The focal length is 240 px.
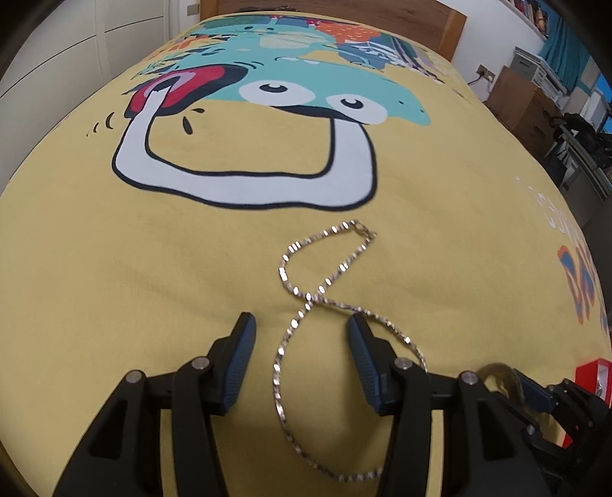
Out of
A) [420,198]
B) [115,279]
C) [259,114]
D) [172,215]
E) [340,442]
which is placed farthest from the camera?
[259,114]

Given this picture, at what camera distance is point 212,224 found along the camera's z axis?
0.411ft

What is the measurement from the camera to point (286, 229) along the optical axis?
12.9 centimetres

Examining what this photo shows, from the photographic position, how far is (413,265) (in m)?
0.126

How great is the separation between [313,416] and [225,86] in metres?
0.324

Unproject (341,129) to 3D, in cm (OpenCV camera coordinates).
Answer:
(3.4, -11.4, 18.5)

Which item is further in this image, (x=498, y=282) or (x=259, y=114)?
(x=259, y=114)

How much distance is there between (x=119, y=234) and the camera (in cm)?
11.6

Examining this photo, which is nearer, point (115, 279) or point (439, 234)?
point (115, 279)

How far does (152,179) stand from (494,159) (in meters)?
0.428

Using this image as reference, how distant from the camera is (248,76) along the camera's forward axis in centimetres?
24.6

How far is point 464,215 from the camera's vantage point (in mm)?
154

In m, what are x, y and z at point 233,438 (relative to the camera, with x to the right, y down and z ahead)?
(-0.030, 0.077, 0.075)

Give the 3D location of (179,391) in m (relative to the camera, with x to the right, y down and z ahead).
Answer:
(-0.039, 0.042, 0.058)

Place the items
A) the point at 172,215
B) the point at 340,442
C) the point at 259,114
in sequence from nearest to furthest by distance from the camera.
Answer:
the point at 340,442
the point at 172,215
the point at 259,114

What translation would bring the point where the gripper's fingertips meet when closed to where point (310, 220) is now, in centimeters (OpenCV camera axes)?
(0.4, -5.6, 0.3)

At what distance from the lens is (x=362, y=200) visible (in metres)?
0.146

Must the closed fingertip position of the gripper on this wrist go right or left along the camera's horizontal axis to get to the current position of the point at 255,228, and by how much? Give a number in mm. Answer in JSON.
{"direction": "left", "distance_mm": 26}

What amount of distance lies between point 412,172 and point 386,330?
13.1cm

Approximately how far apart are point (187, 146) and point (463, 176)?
10.07 inches

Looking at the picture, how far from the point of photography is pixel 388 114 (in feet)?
0.727

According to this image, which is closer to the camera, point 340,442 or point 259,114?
point 340,442

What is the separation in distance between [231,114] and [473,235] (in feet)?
0.770

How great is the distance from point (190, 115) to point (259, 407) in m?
0.248

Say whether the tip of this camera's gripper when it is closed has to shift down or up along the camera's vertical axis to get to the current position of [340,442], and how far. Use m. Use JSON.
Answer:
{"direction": "down", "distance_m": 0.047}

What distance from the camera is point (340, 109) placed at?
0.682 ft

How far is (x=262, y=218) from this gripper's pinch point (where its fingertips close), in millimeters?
61
